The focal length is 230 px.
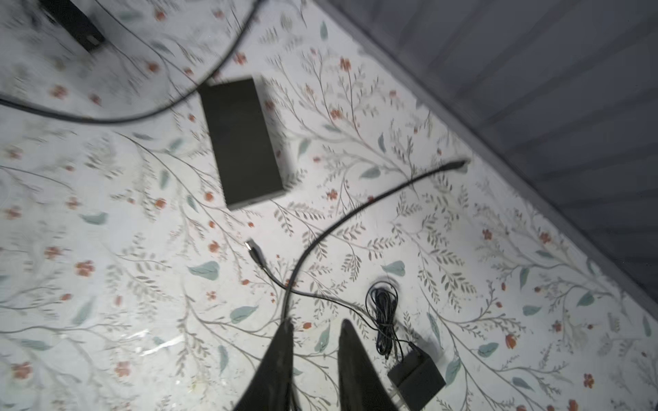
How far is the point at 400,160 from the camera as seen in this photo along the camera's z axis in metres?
0.319

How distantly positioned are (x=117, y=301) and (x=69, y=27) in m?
0.286

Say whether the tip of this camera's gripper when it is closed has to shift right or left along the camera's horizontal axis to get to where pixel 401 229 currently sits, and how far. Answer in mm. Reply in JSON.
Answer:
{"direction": "right", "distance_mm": 111}

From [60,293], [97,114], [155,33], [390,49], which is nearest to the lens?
[60,293]

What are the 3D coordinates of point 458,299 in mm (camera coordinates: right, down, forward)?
(181, 119, 295)

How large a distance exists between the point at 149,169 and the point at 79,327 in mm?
166

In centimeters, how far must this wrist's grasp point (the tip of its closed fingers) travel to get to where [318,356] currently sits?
20.2

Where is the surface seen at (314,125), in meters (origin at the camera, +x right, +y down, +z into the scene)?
(-0.004, -0.094, 0.310)

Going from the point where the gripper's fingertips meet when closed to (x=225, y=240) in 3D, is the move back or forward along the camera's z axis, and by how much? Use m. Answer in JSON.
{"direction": "forward", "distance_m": 0.174}

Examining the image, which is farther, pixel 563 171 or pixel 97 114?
pixel 563 171

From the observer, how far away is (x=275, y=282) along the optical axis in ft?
0.867

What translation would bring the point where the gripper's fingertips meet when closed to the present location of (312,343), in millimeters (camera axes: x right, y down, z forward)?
(-4, 102, 168)

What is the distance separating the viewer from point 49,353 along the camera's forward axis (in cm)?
22.6

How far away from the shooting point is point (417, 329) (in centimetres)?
28.2

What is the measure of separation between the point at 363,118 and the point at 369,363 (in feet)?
0.990

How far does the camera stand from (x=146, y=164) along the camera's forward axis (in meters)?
0.271

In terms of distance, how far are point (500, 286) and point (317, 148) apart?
29.8 centimetres

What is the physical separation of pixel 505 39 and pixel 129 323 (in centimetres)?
50.2

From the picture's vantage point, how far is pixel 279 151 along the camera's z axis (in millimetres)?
297

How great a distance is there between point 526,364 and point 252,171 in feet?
1.340

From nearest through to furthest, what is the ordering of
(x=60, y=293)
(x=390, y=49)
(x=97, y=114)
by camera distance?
(x=60, y=293)
(x=97, y=114)
(x=390, y=49)

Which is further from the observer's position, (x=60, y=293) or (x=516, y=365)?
(x=516, y=365)

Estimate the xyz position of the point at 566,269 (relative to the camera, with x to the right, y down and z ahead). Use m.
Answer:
(0.352, 0.092, 0.325)

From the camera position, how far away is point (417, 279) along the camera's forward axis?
29.2cm

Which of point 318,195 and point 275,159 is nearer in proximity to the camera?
point 275,159

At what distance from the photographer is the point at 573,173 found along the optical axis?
0.311 metres

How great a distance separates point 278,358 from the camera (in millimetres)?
71
